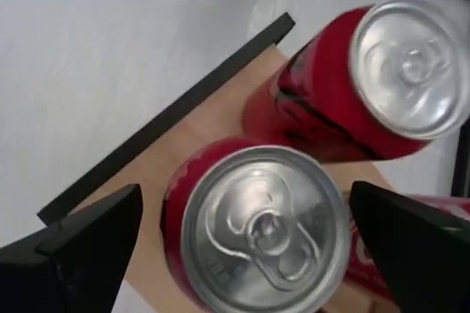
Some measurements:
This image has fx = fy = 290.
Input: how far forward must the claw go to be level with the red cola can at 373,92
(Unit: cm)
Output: about 1.1 cm
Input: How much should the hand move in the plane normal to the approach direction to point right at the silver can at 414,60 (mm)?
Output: right: 65 mm, up: 50 mm
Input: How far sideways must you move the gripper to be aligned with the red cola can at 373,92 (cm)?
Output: right: 4.6 cm
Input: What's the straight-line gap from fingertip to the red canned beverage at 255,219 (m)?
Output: about 0.022 m
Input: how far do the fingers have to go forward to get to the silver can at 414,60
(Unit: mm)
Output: about 22 mm
